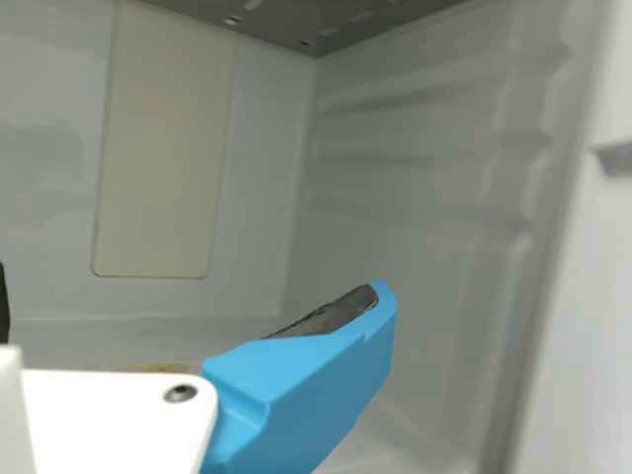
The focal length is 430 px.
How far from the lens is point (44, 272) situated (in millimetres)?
364

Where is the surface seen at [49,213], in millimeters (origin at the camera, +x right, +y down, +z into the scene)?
(-223, -19, 359)

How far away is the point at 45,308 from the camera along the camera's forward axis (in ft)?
1.205

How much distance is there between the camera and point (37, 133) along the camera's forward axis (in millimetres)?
348

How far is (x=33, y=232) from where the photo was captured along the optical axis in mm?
356

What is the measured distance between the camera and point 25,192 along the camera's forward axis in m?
0.350

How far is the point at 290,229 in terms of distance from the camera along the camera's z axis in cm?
46.6

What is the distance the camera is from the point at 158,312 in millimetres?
411

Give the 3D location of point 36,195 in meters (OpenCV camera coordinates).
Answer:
(-0.230, -0.034, 0.353)

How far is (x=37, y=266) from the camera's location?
1.184 feet

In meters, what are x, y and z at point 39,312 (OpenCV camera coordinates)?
(-0.235, 0.064, 0.366)

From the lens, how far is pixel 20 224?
0.351 meters
